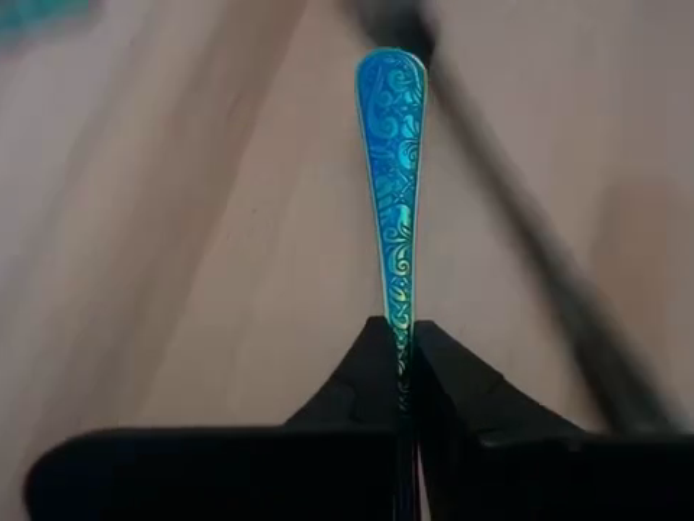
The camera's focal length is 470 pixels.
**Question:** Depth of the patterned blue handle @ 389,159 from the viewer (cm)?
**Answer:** 11.3 cm.

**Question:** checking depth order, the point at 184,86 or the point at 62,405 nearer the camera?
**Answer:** The point at 62,405.

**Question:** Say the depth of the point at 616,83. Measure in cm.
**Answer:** 15.3 cm.

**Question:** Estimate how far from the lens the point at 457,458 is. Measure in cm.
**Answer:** 6.8 cm.

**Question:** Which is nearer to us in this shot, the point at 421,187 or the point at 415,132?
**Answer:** The point at 415,132.

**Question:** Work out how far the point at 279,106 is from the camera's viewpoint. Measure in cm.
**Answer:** 15.7 cm.

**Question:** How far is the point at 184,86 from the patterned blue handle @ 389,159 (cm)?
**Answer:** 8.8 cm.

